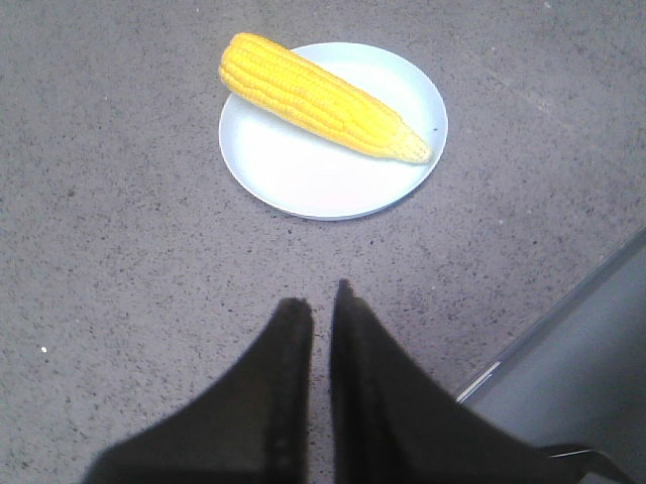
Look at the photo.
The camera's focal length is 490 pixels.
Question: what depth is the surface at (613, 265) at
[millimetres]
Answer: roughly 341 mm

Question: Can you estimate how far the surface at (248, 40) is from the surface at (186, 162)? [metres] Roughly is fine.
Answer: roughly 0.11 m

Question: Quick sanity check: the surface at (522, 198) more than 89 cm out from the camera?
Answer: no

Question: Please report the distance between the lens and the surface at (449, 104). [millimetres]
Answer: roughly 427 mm

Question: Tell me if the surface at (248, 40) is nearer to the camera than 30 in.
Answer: yes

